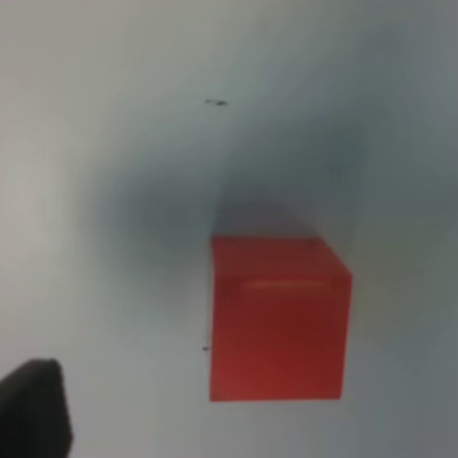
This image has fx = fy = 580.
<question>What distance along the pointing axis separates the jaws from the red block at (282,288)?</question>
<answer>Around 53 mm to go.</answer>
